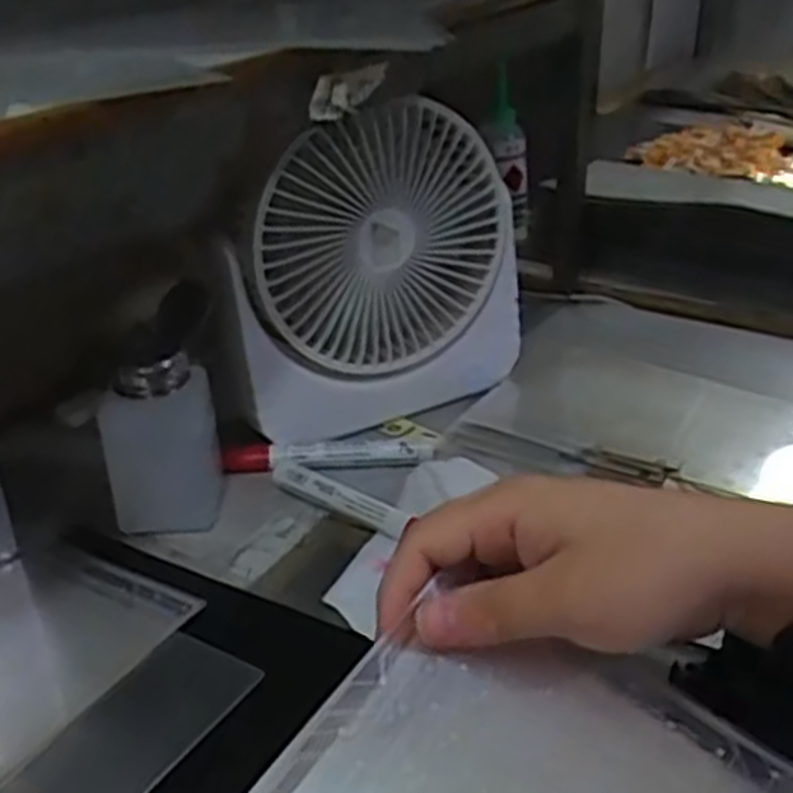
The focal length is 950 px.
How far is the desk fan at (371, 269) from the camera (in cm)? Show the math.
Edges: (373, 106), (373, 426)
True span ≈ 19.9 cm
Span in pixels = 426 - 106 = 320 px
Depth = focal length × true span / span in pixels = 950 × 19.9 / 320 = 59.1 cm
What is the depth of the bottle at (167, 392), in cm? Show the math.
Edges: (176, 283), (194, 531)
True span ≈ 13.4 cm
Span in pixels = √((194 - 176)² + (531 - 283)²) = 249 px
Depth = focal length × true span / span in pixels = 950 × 13.4 / 249 = 51.1 cm
